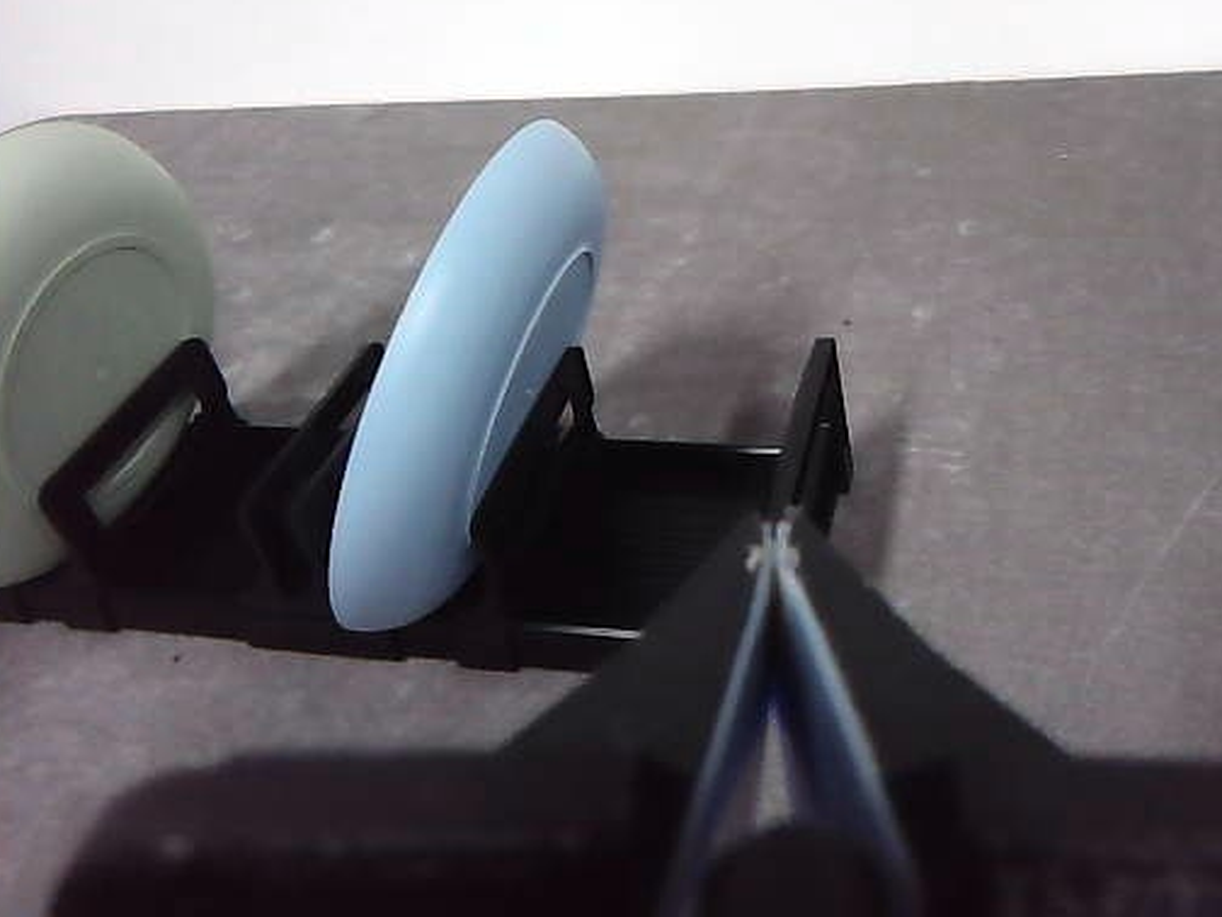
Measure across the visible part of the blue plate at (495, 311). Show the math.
Real size ≈ 18.1 cm
Edge pixels: (351, 627), (576, 140)
Size in the image = √((576 - 351)² + (627 - 140)²) = 536 px
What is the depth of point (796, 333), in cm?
57.4
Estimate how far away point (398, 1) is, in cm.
83.4
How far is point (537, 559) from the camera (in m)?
0.445
